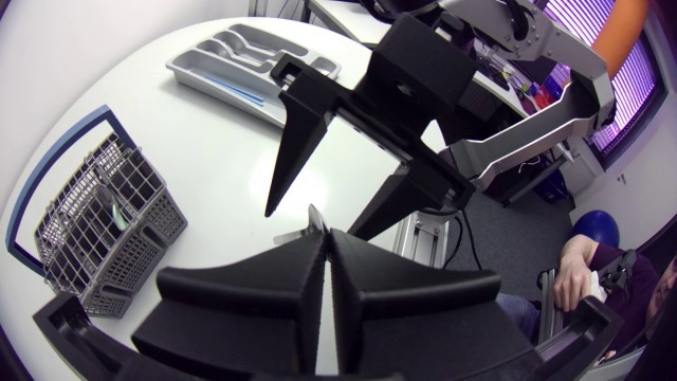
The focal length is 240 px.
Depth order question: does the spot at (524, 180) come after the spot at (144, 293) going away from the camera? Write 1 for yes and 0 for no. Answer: 1
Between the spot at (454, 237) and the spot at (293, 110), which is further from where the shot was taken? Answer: The spot at (454, 237).
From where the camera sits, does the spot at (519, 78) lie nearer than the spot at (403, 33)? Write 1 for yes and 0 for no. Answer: 0
